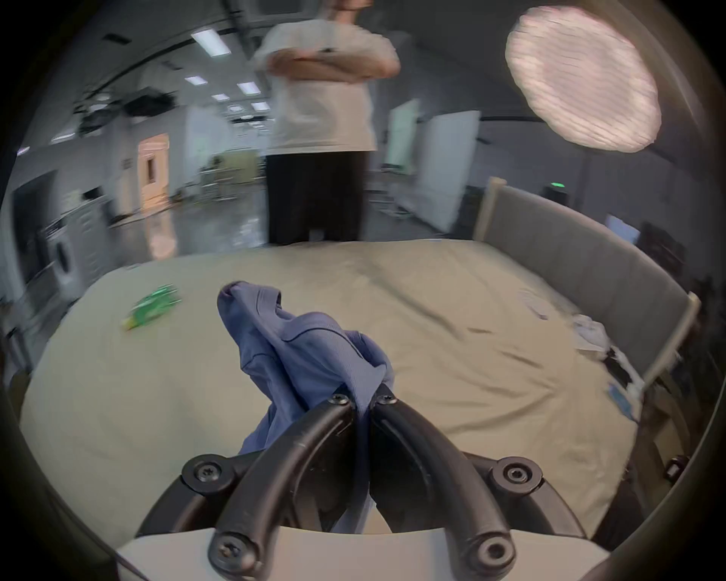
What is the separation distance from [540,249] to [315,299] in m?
0.955

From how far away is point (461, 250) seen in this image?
94.8 cm

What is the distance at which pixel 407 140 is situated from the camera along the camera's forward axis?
3.101m

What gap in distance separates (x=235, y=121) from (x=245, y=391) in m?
7.500

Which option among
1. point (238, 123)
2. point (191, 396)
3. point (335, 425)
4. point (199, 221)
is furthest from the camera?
point (238, 123)

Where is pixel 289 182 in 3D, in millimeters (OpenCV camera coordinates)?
(-234, -344, 602)

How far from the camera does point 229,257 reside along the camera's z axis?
0.686 metres

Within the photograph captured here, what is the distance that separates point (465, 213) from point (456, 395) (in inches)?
118.14

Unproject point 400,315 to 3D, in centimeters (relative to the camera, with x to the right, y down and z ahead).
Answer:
(8.8, 5.6, 50.0)

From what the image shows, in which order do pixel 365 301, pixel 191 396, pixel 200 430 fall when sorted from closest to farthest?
pixel 200 430
pixel 191 396
pixel 365 301

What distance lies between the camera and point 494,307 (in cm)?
56.6

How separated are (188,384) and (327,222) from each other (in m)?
0.675

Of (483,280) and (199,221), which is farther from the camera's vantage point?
(199,221)

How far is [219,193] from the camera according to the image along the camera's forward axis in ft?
14.179

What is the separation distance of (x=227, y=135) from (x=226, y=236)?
496.5cm

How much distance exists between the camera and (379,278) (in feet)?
2.093

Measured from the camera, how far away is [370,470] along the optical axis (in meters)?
0.082

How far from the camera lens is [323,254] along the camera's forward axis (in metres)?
0.749

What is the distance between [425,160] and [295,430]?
12.661ft

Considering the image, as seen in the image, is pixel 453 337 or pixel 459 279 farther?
pixel 459 279

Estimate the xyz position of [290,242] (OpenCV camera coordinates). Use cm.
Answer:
(-27.7, -18.6, 77.5)

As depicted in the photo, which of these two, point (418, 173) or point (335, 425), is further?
point (418, 173)

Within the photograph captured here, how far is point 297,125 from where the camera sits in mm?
493
